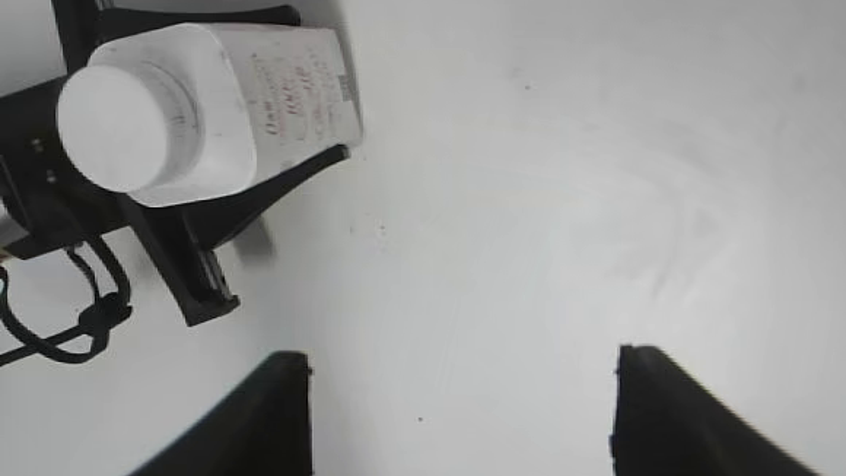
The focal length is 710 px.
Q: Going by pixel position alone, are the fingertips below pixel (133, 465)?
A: no
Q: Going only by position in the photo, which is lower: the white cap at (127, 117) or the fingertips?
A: the fingertips
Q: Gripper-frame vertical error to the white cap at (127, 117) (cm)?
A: 2.2 up
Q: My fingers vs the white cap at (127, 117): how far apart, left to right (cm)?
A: 9.5 to the left
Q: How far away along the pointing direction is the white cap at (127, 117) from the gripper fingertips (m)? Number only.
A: 0.110
